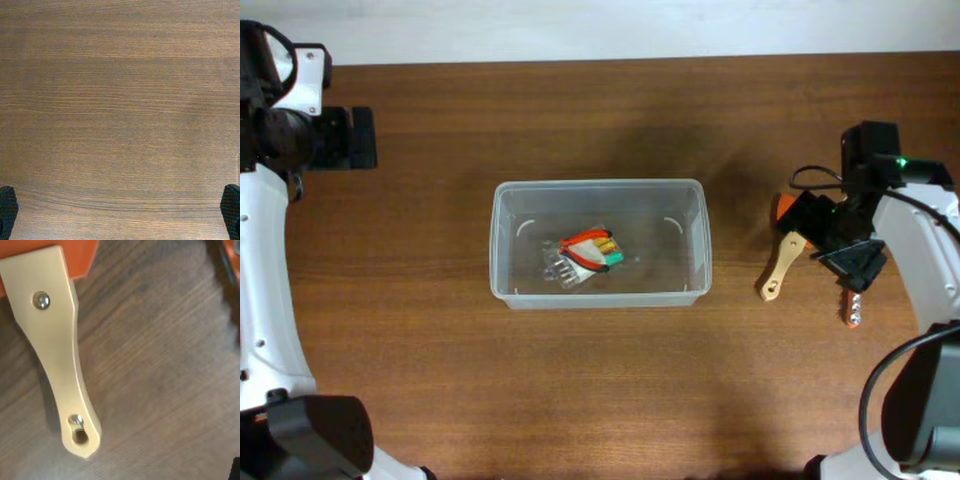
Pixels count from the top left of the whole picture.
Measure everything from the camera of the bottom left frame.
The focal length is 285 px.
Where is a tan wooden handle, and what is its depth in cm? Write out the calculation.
Location: (54, 339)
Edge pixels: (28, 252), (92, 454)
Apparent size = sqrt((92 - 28)^2 + (454 - 252)^2) = 212 px
Actual size: about 12.7 cm
Depth = focal length * actual size / apparent size = 285 * 12.7 / 212 = 17.1 cm
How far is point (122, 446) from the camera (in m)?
0.202
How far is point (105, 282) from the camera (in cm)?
15.9
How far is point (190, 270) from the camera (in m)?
0.153
